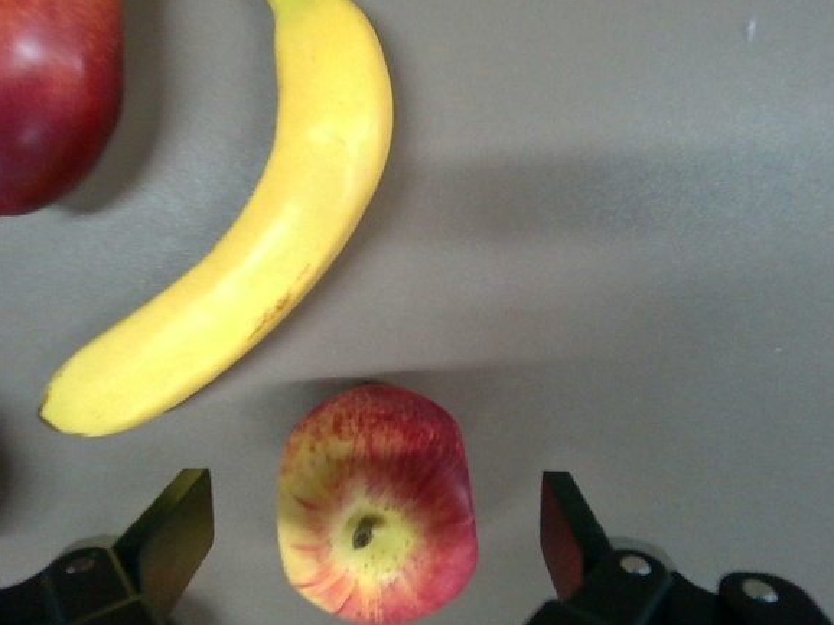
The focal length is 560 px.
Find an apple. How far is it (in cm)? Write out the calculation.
Position in the image: (378, 504)
Edge pixels: (277, 504), (473, 504)
Size in pixels = 473 - 277 = 196 px
Actual size: about 5.9 cm
Depth = focal length * actual size / size in pixels = 560 * 5.9 / 196 = 16.9 cm
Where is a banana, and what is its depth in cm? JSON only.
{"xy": [256, 241], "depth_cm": 17.8}
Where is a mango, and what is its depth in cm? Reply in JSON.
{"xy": [26, 68], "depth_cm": 15.9}
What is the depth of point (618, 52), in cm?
20.6
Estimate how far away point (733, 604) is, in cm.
9.4
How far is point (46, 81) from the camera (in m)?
0.16
